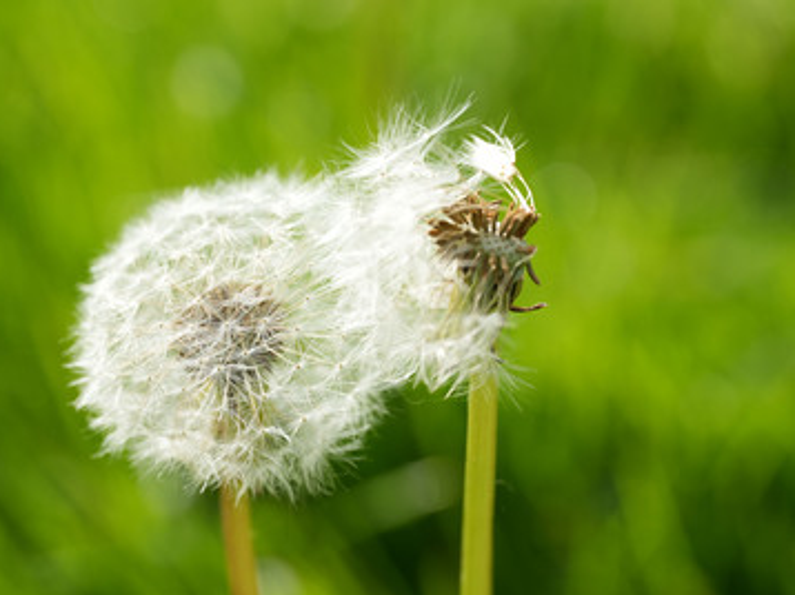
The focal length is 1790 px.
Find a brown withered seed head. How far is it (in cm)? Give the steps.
Position in the image: (487, 249)
Endpoints: (460, 200), (522, 311)
Size in the image = sqrt((522 - 460)**2 + (311 - 200)**2) = 127 px
True size ~ 1.7 cm
Depth = focal length * true size / size in the image = 1790 * 1.7 / 127 = 24.0 cm
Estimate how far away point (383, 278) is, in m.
0.26
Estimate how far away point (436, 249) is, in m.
0.24
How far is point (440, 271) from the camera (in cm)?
24.6
